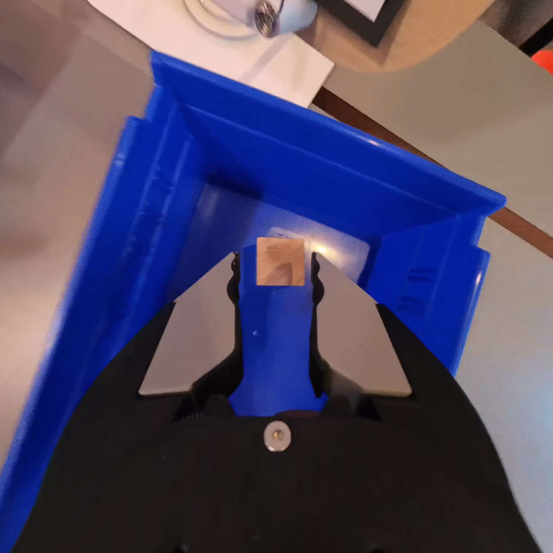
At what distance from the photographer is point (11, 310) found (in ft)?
0.665

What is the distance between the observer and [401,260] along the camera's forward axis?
0.200 m

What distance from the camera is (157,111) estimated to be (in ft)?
0.421

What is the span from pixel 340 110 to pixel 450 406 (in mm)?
265

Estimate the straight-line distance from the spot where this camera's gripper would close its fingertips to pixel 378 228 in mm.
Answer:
122

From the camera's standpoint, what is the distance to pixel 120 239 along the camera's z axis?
132mm

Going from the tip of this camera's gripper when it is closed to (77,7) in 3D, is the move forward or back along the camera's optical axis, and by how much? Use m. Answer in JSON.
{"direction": "forward", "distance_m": 0.052}

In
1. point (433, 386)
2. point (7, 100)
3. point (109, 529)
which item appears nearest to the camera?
point (109, 529)

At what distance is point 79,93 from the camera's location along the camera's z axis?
0.206 meters

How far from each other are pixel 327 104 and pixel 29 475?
348 mm

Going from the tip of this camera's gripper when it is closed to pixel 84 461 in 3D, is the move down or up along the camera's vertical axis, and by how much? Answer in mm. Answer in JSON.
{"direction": "down", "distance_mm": 54}

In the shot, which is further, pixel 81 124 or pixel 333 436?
pixel 81 124

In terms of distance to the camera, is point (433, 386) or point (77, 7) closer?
point (433, 386)

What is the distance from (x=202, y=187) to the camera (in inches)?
8.57

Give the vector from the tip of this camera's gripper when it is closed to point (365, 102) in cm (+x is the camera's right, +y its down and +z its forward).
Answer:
(9.1, -16.1, 8.2)

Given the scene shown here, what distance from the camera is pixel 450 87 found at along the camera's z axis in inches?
9.62

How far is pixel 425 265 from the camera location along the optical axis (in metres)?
0.174

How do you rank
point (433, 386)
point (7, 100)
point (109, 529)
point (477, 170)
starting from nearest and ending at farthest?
1. point (109, 529)
2. point (433, 386)
3. point (7, 100)
4. point (477, 170)

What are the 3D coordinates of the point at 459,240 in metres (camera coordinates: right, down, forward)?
(0.122, -0.024, 0.155)

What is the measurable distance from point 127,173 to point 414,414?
0.157 metres

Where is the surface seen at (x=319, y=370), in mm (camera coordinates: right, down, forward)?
(14, 29, 72)

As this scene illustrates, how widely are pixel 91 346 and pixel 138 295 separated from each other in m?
0.042

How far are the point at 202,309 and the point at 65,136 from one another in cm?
23.9

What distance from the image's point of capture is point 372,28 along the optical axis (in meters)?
0.099

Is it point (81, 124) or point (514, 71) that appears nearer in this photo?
point (81, 124)

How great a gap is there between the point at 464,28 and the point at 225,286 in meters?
0.140

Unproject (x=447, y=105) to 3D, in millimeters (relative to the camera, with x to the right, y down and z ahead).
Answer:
(180, -180, 244)
